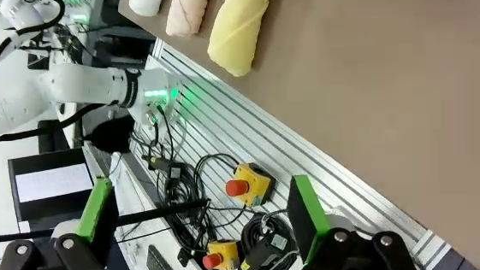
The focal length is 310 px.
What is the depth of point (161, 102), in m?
1.009
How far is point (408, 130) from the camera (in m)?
0.325
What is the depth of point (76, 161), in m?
1.277
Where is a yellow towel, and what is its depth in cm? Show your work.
Location: (246, 6)
Opposite edges: (224, 1), (264, 13)
Size in the image = sqrt((264 - 224)^2 + (13 - 1)^2) = 42 px
Real size: about 6.8 cm
Depth = focal length * real size / size in the image = 310 * 6.8 / 42 = 50.2 cm
